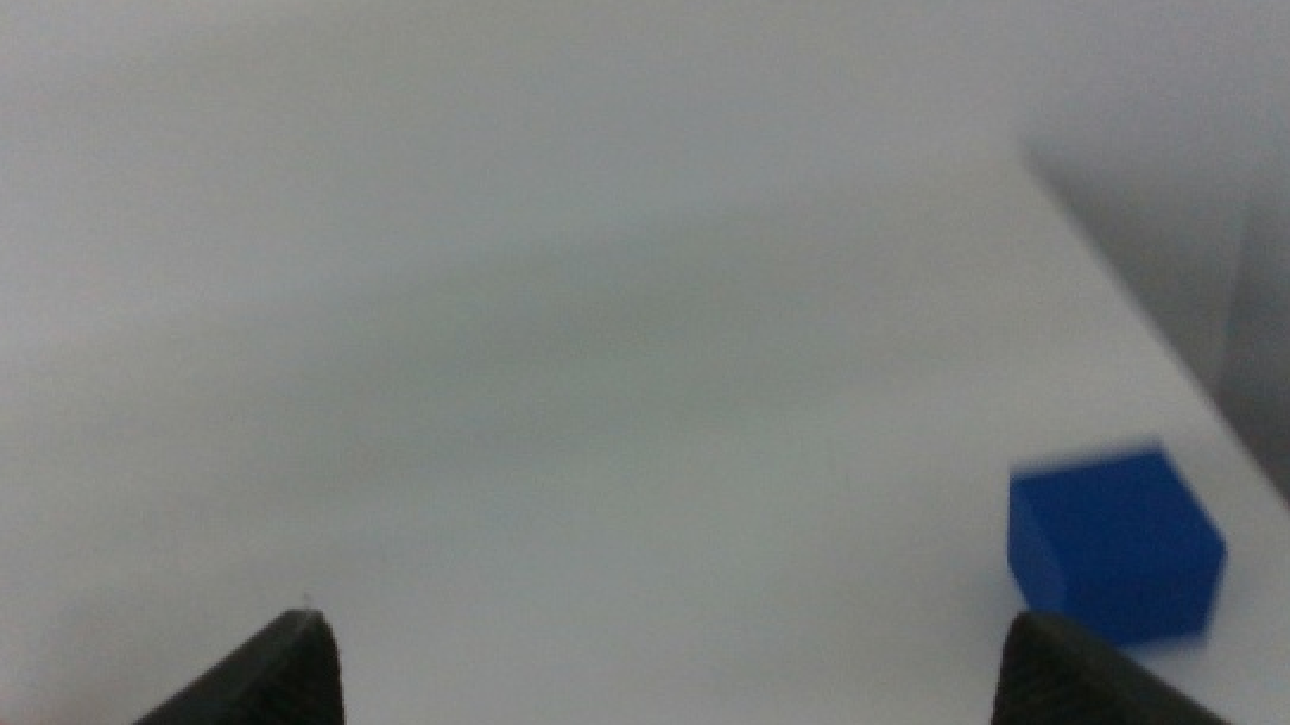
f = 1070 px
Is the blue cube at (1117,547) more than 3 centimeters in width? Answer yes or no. yes
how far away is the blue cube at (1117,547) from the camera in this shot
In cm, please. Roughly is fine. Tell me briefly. About 32 centimeters from the camera.
